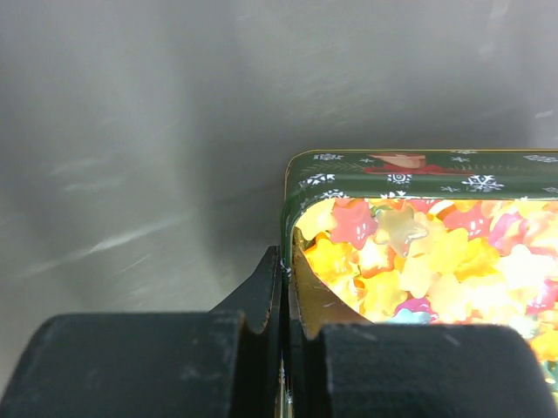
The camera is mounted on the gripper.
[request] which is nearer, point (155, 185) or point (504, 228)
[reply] The closer one is point (155, 185).
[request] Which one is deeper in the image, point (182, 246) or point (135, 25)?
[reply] Point (182, 246) is the farther one.
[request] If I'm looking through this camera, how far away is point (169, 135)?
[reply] About 128 mm from the camera.
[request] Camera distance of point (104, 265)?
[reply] It's about 137 mm away.
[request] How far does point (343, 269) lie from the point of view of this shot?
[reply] The depth is 151 mm.
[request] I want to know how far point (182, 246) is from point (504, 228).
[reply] It's about 145 mm.
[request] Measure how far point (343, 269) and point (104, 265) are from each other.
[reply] Around 101 mm.
